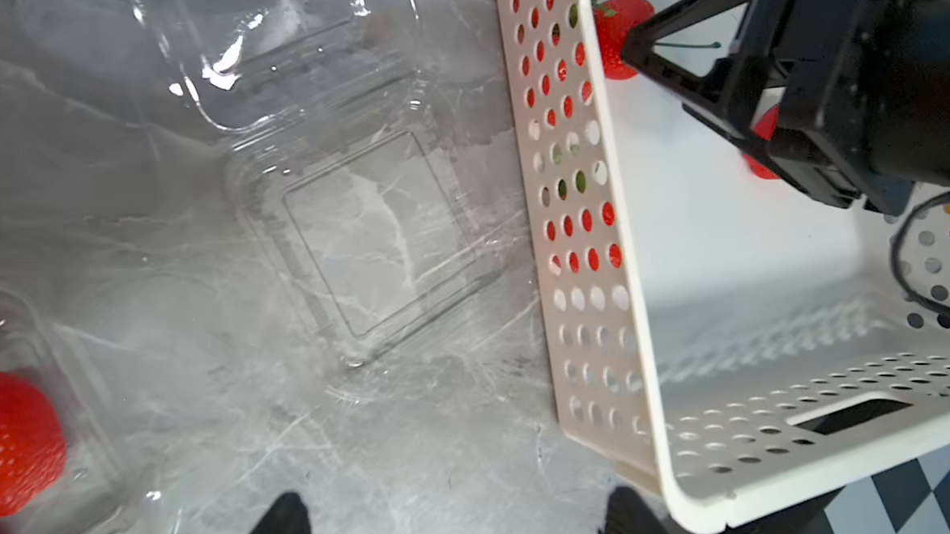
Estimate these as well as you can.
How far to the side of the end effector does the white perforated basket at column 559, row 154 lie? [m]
0.041 right
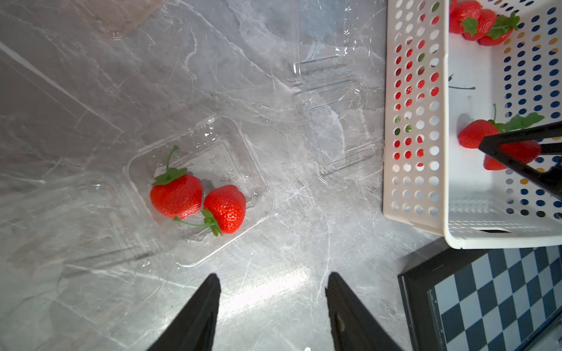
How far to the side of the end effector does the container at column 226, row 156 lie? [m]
0.053 left
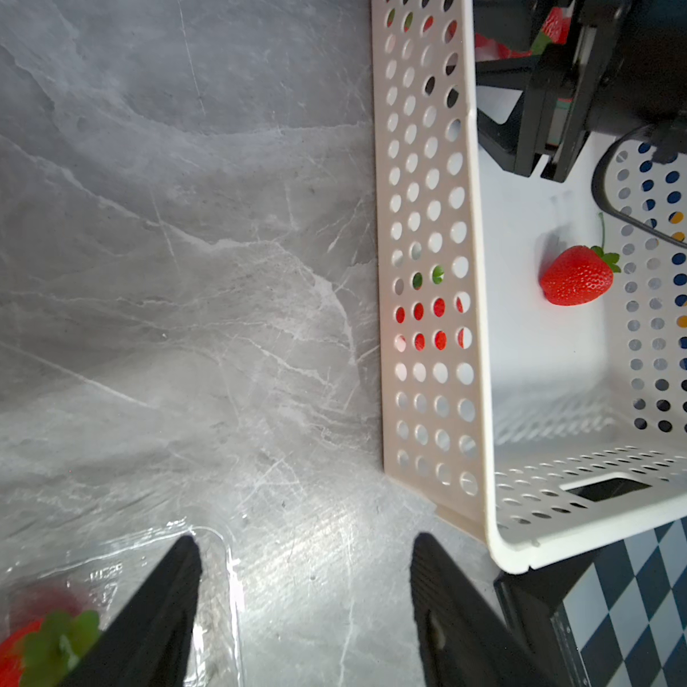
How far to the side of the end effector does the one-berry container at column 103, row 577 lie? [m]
0.088 left
